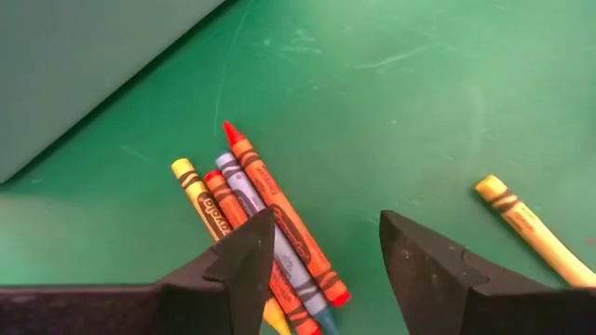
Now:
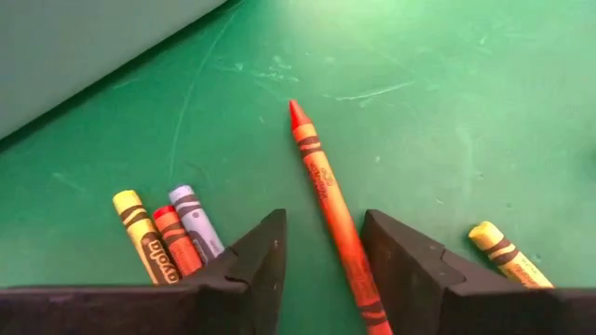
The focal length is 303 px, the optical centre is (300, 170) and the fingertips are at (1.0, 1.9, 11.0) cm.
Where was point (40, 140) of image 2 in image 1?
[108, 120]
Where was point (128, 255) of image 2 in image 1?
[187, 212]
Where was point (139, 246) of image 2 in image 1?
[196, 203]
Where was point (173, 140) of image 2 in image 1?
[215, 111]
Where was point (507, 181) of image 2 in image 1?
[515, 139]
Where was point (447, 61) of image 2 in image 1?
[462, 23]
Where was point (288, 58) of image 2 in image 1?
[309, 30]
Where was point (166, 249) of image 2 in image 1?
[217, 206]
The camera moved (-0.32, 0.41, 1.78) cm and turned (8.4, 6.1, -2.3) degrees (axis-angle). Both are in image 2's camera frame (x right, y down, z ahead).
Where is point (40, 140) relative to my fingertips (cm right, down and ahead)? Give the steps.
Same point in image 1: (108, 120)
Lens distortion: small, but the point shifts too little to triangulate reliably
Estimated depth ≈ 12.9 cm
Right of the camera ≈ -11.3 cm
Down from the camera ≈ -1.3 cm
Offset = (right, down, depth) - fingertips = (-11.3, -1.3, 12.9) - (1.0, 1.9, 11.0) = (-12.3, -3.2, 1.9) cm
Between the fingers? no
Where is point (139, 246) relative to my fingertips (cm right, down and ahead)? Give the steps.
Same point in image 1: (196, 203)
Lens distortion: small, but the point shifts too little to triangulate reliably
Estimated depth ≈ 10.8 cm
Right of the camera = (x - centre x) · depth / focal length = (139 - 300) · 10.8 / 303 = -5.7 cm
Down from the camera = (y - centre y) · depth / focal length = (246 - 170) · 10.8 / 303 = 2.7 cm
Offset = (right, down, depth) - fingertips = (-5.7, 2.7, 10.8) - (1.0, 1.9, 11.0) = (-6.7, 0.8, -0.2) cm
Between the fingers? no
